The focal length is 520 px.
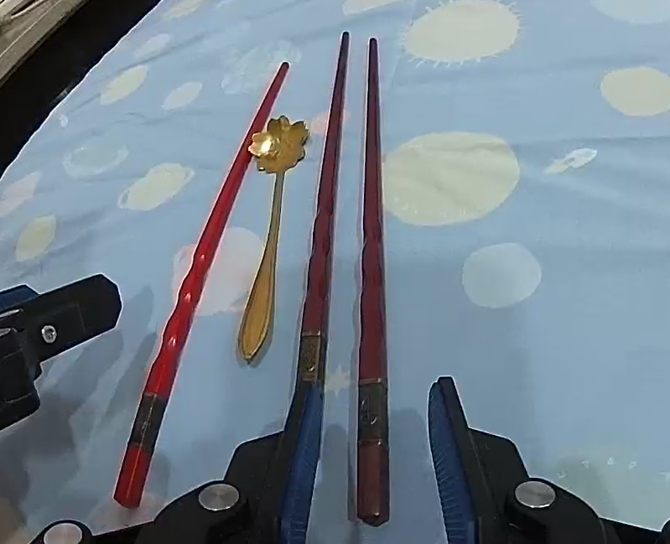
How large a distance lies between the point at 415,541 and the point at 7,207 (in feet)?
1.132

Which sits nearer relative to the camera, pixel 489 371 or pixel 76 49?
pixel 489 371

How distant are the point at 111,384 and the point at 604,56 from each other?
25.2 centimetres

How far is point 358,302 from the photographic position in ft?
0.551

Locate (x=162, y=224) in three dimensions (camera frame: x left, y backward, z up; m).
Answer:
(0.081, -0.233, 0.022)

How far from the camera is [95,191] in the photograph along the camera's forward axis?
27.6 centimetres

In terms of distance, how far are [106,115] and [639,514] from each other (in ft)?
1.245

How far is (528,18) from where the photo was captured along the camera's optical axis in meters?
0.236

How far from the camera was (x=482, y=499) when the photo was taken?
7.7 centimetres

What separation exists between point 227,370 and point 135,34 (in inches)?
16.39

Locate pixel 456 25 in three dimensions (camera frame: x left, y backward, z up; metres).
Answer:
(-0.063, -0.252, 0.133)

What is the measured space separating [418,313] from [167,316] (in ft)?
0.322

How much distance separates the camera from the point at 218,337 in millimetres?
179

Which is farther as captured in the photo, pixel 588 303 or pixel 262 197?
pixel 262 197

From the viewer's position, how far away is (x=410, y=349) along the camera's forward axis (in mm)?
151

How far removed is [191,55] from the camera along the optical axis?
0.348 m

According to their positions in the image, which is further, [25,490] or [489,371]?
[25,490]

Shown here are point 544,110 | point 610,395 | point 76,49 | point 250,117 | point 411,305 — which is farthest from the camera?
point 76,49

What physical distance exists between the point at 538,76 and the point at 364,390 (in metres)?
0.156

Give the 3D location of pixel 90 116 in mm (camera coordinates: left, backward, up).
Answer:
(188, -353, 117)

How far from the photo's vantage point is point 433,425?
0.109 meters

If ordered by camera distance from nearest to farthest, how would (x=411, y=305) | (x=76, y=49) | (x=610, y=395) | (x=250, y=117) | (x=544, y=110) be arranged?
(x=610, y=395), (x=411, y=305), (x=544, y=110), (x=250, y=117), (x=76, y=49)

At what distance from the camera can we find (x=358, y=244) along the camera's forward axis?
0.183 metres
